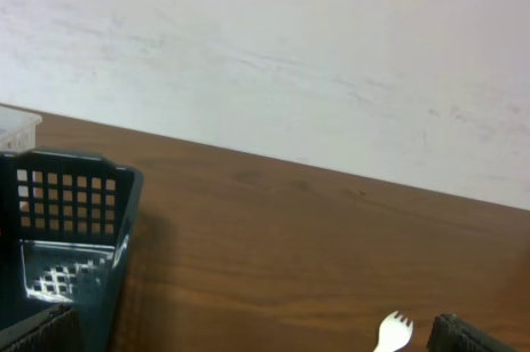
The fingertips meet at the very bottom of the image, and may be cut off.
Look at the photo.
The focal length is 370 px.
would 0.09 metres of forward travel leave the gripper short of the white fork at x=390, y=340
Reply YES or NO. YES
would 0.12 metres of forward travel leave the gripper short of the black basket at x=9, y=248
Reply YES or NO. YES
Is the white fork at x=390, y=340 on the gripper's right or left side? right
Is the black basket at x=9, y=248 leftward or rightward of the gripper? left
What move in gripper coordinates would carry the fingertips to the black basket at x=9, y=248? left by 0.219 metres / down by 0.103 metres / forward by 0.210 metres
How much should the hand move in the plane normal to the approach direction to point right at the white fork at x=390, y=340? right by 0.123 metres / down by 0.178 metres
